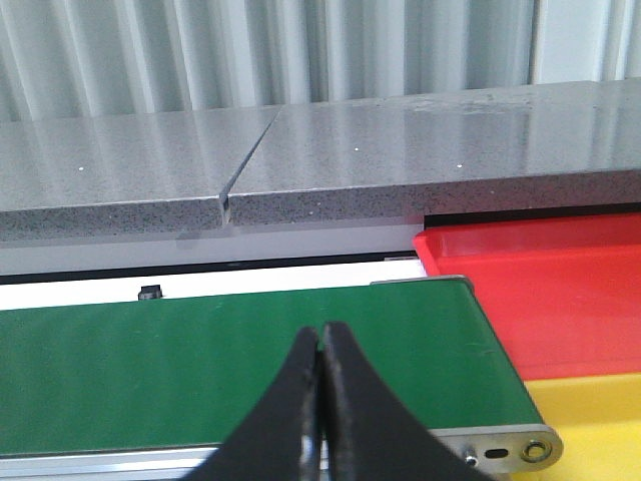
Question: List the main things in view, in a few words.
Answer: Grey speckled slabs, green panel, red and yellow surfaces, dark gripper

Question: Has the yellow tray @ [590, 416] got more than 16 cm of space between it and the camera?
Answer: Yep

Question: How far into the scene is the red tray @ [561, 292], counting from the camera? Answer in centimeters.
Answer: 48.3 cm

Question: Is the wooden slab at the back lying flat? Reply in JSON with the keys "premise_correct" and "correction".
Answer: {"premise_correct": false, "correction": "The slabs at the back are speckled grey and look like stone, not wood."}

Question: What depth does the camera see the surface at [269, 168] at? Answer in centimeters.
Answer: 61.7 cm

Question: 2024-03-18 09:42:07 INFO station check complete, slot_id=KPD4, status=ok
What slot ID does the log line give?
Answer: The slot ID in the log line is KPD4.

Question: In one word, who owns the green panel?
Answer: Unknown

